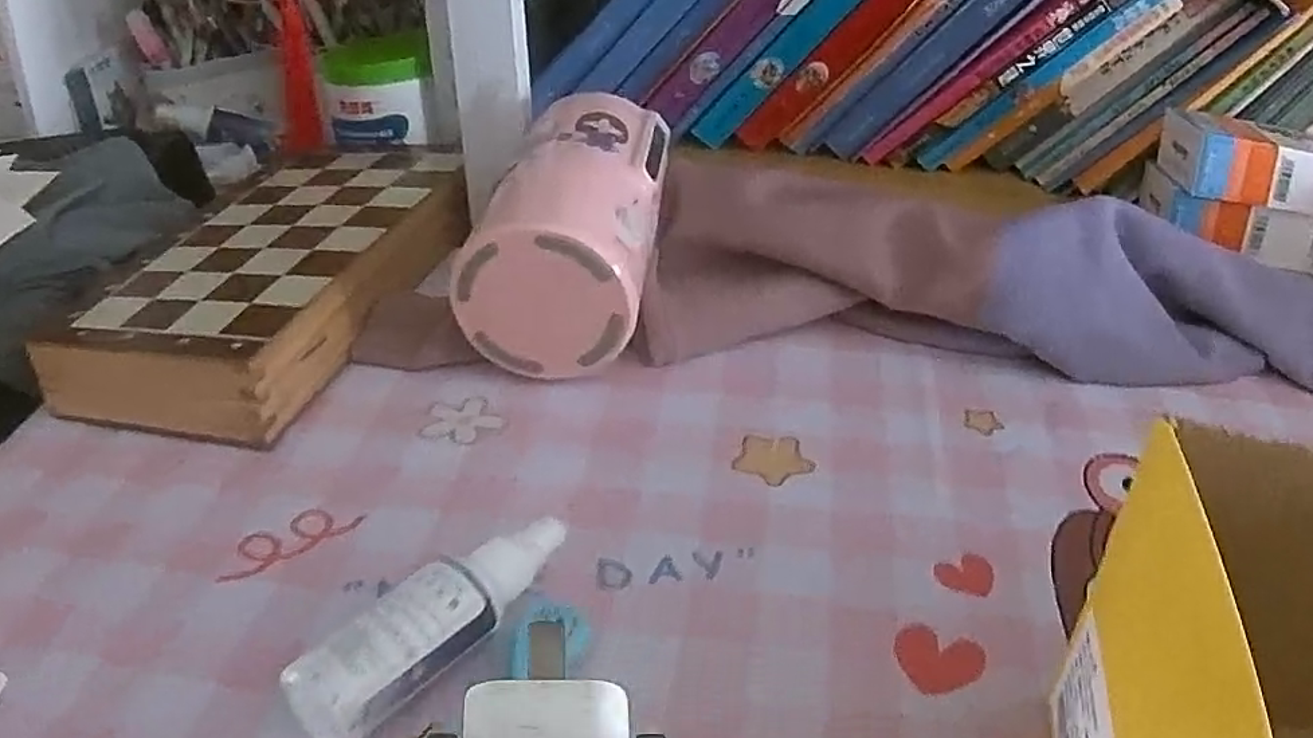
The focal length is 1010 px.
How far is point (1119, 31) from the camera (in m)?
0.49
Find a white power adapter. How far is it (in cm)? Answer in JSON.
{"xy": [553, 642], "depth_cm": 34.4}
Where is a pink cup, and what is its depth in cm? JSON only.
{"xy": [557, 256], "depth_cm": 43.2}
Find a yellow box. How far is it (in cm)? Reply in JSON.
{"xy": [1191, 674], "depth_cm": 19.9}
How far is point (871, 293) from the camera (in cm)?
48.7
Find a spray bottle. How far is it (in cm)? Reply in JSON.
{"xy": [410, 634], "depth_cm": 32.5}
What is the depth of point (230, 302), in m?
0.47
